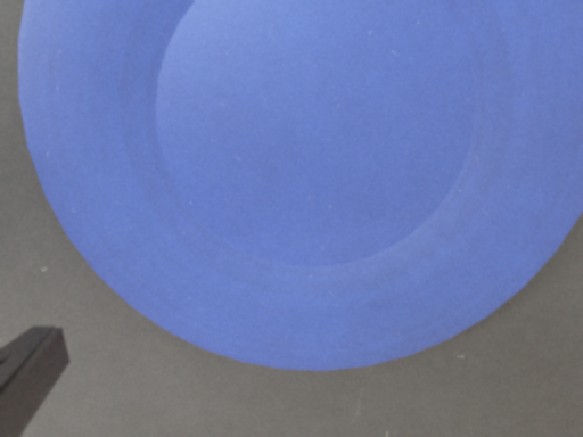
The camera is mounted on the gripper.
### is pixel (148, 81) more distant from the lens than pixel (256, 299)
(yes/no)
no

### Pixel (146, 170) is it farther from camera than pixel (111, 345)? (yes/no)
no

### Let me know the depth of the plate @ (309, 162). Answer in a sentence.
Its depth is about 211 mm.

### How far away does pixel (25, 181) sit from the point where this was shot? Tell me briefly.
About 222 mm.

### Say the depth of pixel (51, 421). Tell me briefly.
About 276 mm.

